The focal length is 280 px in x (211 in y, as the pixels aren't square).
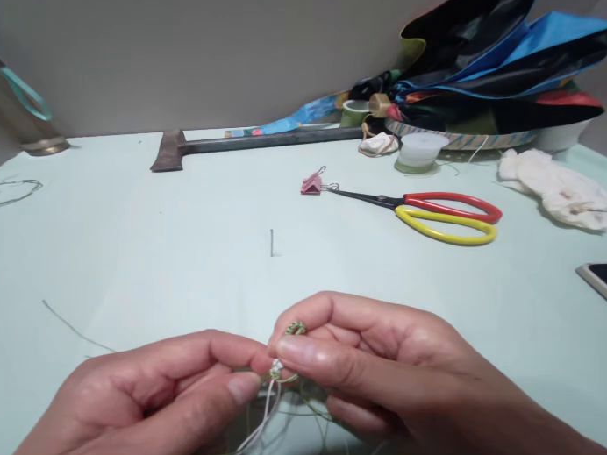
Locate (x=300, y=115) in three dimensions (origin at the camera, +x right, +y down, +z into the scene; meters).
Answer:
(-0.009, -0.224, 0.450)

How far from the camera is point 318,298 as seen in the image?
0.425ft

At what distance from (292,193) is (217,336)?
0.236 m

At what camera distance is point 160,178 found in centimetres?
33.6

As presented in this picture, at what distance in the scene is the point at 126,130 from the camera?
1.410 metres

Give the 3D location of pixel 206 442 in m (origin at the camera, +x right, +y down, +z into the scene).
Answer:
(-0.032, 0.095, 0.079)

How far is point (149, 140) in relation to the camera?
0.441 m

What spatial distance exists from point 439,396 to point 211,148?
1.379 feet

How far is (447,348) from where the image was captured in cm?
10.6

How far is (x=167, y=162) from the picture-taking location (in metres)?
0.359

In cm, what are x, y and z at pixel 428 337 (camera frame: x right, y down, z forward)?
(4.8, 5.8, 10.9)

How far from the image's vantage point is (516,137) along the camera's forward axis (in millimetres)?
365

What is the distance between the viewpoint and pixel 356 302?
0.127 meters

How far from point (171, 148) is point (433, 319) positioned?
0.399 metres

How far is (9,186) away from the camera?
1.053 feet

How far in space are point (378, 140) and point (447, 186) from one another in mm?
121
